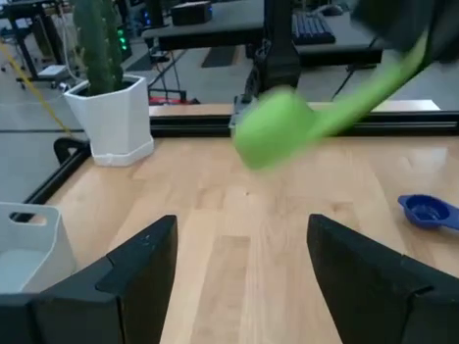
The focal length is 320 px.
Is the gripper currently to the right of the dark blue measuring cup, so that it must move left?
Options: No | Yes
No
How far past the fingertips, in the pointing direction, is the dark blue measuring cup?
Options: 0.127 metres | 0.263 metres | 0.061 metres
0.263 metres
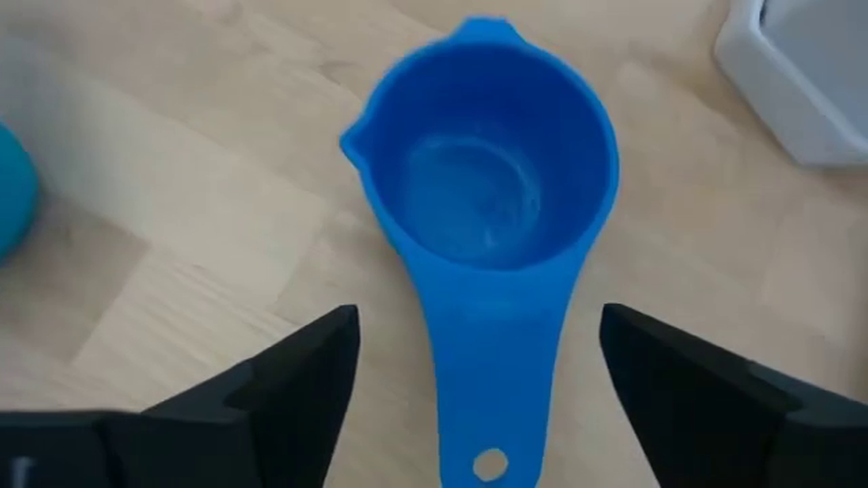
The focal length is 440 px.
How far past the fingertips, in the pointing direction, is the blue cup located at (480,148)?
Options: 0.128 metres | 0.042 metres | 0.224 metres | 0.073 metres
0.073 metres
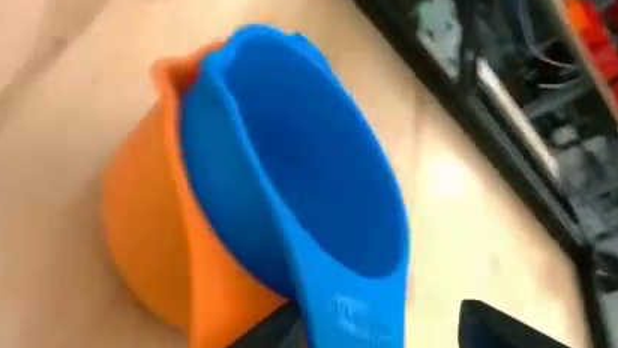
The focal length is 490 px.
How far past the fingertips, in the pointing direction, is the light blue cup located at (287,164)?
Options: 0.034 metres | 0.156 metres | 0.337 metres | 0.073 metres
0.073 metres
